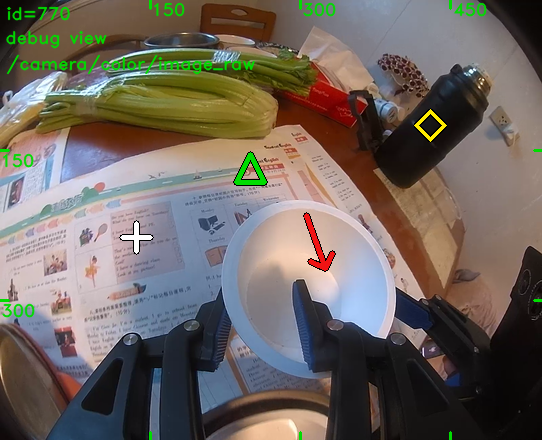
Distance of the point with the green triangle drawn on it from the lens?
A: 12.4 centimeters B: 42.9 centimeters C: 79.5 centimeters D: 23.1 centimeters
D
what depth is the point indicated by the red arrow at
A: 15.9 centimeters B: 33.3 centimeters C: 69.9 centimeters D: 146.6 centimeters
A
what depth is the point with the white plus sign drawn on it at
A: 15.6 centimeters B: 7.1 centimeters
A
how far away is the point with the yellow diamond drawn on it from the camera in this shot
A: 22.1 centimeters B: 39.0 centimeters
A
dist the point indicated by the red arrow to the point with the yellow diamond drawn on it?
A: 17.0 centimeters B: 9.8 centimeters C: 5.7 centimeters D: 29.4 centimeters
D
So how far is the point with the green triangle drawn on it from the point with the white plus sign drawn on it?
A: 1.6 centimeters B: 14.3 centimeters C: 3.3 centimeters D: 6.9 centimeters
B
